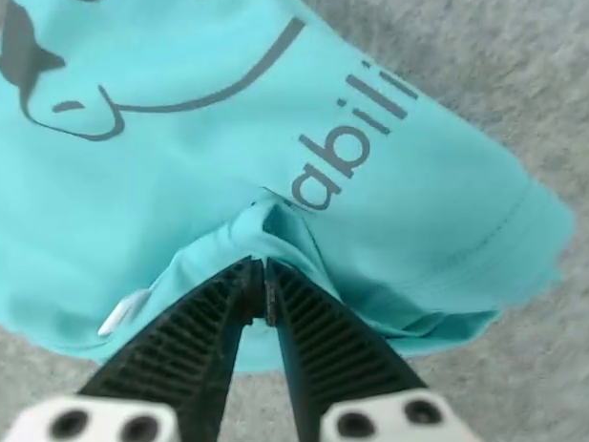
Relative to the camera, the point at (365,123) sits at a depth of 12 cm.
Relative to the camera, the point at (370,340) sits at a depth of 10 cm.
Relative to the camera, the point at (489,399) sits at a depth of 21 cm.
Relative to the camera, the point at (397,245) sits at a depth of 13 cm.
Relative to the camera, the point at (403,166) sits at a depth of 12 cm.
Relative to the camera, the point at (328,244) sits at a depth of 14 cm.
